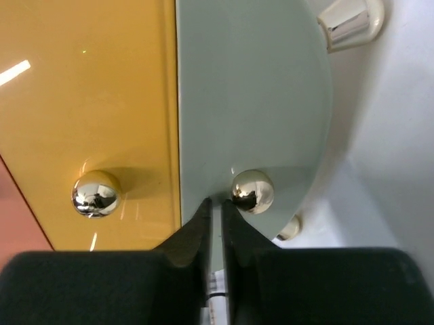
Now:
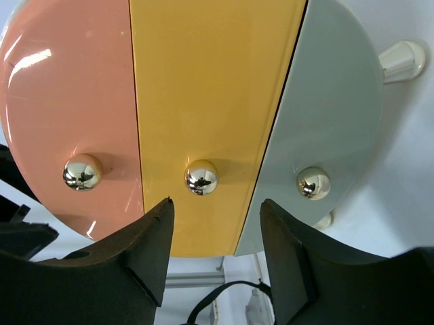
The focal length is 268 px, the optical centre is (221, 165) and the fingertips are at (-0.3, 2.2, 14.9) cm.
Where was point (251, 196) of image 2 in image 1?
[180, 210]
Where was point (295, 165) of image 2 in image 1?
[230, 168]
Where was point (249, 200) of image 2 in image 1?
[179, 215]
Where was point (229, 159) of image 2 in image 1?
[133, 167]
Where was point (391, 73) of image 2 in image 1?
[339, 37]
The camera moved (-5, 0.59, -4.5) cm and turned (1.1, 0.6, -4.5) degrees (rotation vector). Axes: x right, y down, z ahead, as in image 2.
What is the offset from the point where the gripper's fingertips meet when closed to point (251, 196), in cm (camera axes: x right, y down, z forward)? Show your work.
Match in image 1: (180, 210)
Lens distortion: small
Without the rotation = (180, 210) rotated by (-1.1, -0.6, 4.5) degrees = (173, 212)
Shift in x = 173 − 251 = -78 px
Pixels from centre = 173 − 221 = -48 px
Depth = (focal length × move right − pixels from centre × move ahead) ÷ shift = (268 × (-5) − (-48) × (-4.5)) ÷ (-78) = (-1340 − 216) ÷ (-78) = -1556 ÷ (-78) = 19.9 cm
Right of the camera = (x − centre x) × depth ÷ focal length = (251 − 221) × 19.9 ÷ 268 = 2.2 cm
Down from the camera = (y − centre y) × depth ÷ focal length = (196 − 165) × 19.9 ÷ 268 = 2.3 cm
From the fingertips = (right, down, depth) − fingertips = (2.2, 2.3, 19.9) − (-0.3, 2.2, 14.9) = (2.5, 0.1, 5.0) cm
If I closed now, would that point be between the fingertips? no
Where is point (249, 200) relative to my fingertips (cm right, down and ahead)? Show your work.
Match in image 1: (179, 215)
Lens distortion: small
Without the rotation = (179, 215) rotated by (-1.1, -0.6, 4.5) degrees = (172, 217)
Shift in x = 172 − 249 = -77 px
Pixels from centre = 172 − 221 = -49 px
Depth = (focal length × move right − pixels from centre × move ahead) ÷ shift = (268 × (-5) − (-49) × (-4.5)) ÷ (-77) = (-1340 − 220.5) ÷ (-77) = -1560.5 ÷ (-77) = 20.3 cm
Right of the camera = (x − centre x) × depth ÷ focal length = (249 − 221) × 20.3 ÷ 268 = 2.1 cm
Down from the camera = (y − centre y) × depth ÷ focal length = (200 − 165) × 20.3 ÷ 268 = 2.7 cm
From the fingertips = (right, down, depth) − fingertips = (2.1, 2.7, 20.3) − (-0.3, 2.2, 14.9) = (2.4, 0.5, 5.4) cm
If I closed now, would that point be between the fingertips? no
